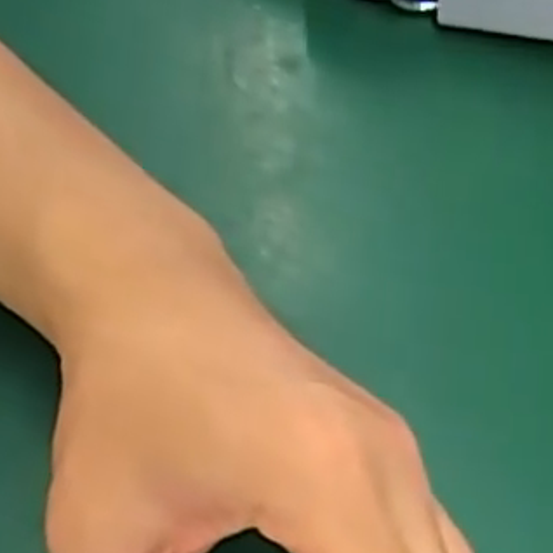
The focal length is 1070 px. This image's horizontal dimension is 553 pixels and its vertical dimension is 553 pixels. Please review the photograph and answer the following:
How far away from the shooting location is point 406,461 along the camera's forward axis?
262 millimetres

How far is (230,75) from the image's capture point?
1.367 ft

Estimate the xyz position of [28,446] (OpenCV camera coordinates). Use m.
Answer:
(-0.079, 0.054, 0.347)

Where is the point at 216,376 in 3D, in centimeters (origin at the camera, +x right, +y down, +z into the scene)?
(-1.4, 2.4, 25.5)

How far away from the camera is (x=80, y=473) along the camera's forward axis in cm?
26.4

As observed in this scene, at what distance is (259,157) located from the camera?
401 mm

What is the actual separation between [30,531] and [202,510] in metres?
0.116

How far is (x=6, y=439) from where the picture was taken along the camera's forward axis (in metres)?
0.348

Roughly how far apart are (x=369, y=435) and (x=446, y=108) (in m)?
0.218

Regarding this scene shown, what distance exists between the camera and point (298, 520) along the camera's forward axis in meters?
0.239

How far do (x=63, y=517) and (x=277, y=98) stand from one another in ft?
0.682

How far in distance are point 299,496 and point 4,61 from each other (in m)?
0.191

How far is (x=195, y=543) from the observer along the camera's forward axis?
0.847ft

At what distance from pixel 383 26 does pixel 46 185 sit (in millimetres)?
193

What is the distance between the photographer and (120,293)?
276 mm

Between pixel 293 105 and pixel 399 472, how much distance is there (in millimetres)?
205

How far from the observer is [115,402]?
0.266 m

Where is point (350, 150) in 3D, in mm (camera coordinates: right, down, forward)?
(29, -50, 421)
